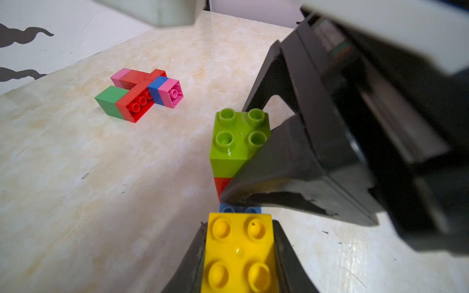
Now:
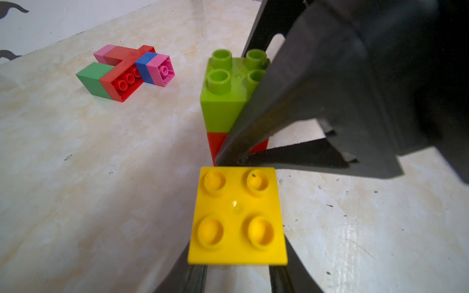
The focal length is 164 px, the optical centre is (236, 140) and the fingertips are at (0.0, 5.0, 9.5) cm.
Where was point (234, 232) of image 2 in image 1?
[237, 275]
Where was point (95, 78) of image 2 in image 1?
[112, 102]
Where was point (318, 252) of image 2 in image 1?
[312, 278]
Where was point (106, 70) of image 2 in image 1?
[122, 94]
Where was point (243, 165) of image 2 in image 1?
[244, 205]
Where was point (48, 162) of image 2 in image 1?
[67, 180]
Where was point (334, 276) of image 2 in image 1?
out of view
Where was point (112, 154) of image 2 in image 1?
[125, 174]
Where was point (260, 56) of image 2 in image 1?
[259, 116]
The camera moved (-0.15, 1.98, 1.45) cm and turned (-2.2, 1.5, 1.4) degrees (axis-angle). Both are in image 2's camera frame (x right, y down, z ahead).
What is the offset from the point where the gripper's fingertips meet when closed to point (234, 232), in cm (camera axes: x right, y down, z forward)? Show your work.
Match in image 1: (237, 275)
Lens distortion: small, but non-square pixels can throw off triangulation
Depth by eye ≈ 6.0 cm
Right of the camera ≈ -0.1 cm
Down from the camera ≈ 3.1 cm
From the fingertips = (right, down, depth) - fingertips = (-0.1, 3.1, 6.0) - (0.0, 5.0, 9.5) = (-0.1, -1.9, -3.5) cm
Is that point where the fingertips would close? no
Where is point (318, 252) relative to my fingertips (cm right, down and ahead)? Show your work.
Match in image 1: (312, 278)
Lens distortion: small, but non-square pixels can throw off triangulation
Depth by eye ≈ 13.4 cm
Right of the camera ≈ 6.7 cm
Down from the camera ≈ 8.6 cm
From the fingertips = (right, down, depth) - fingertips = (6.7, 8.6, 13.4) - (0.0, 5.0, 9.5) = (6.7, 3.6, 3.9) cm
Is that point where the fingertips would close? no
